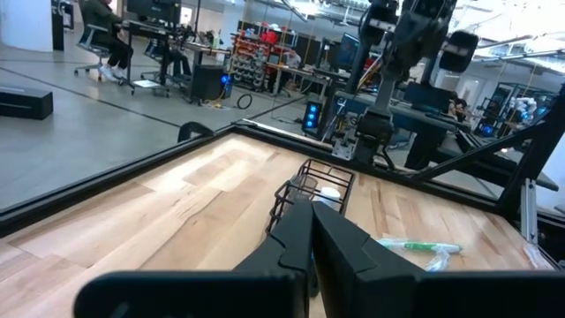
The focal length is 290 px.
Operator: Determine whether the point at (92, 208) is positioned at a distance of less than 7 inches from the camera. (yes/no)
Robot: No.
Operator: how far the point at (92, 208) from the point at (442, 33)
Use inches. Just the number.
Robot: 22.8
Operator: Please tell me the depth of the point at (229, 174) as seen from the camera. Use inches. Just the number.
Robot: 22.0
Operator: Could you tell me how far apart the point at (169, 93) and the point at (30, 257) really are? Use inches. Just the number.
Robot: 152.2
Operator: Checking: how far is the point at (430, 148) from my camera right now? Use inches. Just the number.
Robot: 39.3
Operator: Tell me how far it is between the point at (430, 148) and the point at (297, 63). Use inches. Just the number.
Robot: 135.7
